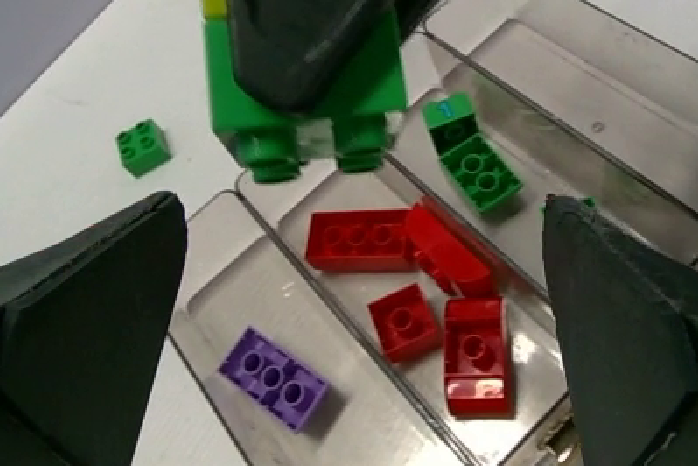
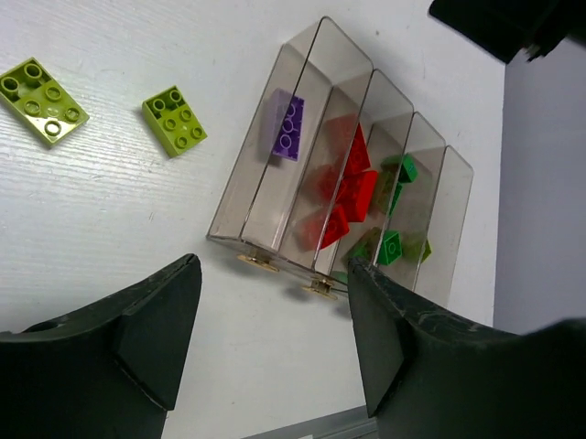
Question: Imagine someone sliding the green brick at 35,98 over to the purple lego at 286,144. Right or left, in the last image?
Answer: right

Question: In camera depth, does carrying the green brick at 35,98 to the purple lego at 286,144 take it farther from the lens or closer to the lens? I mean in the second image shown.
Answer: farther

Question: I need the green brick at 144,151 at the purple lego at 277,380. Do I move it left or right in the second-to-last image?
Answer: right

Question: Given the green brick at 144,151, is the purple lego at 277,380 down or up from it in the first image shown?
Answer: down

